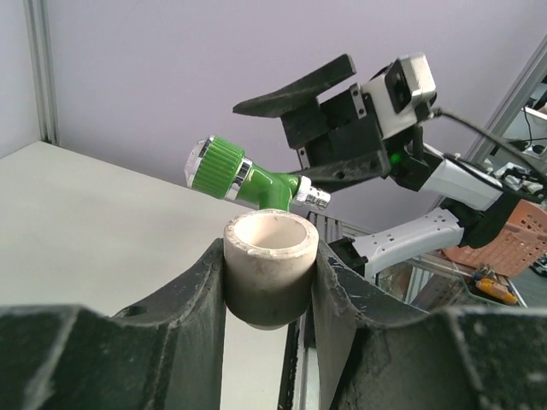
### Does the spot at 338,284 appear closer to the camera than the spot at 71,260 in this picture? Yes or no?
yes

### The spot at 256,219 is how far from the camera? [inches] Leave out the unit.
5.2

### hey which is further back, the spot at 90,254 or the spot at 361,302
spot at 90,254

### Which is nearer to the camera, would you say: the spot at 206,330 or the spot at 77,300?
spot at 206,330

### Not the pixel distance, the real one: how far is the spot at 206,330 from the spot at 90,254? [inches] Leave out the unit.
24.1

